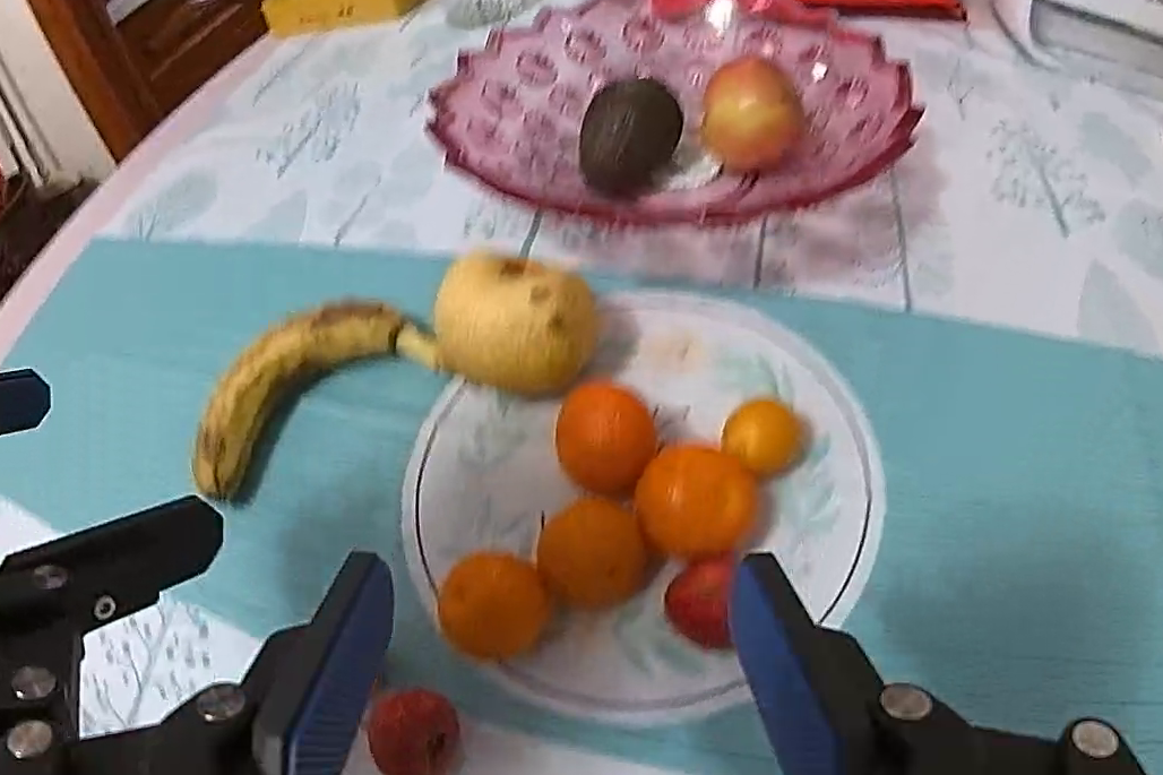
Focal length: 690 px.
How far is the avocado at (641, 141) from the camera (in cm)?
38.7
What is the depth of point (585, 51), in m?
0.44
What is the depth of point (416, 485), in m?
0.30
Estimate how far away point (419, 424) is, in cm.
31.9
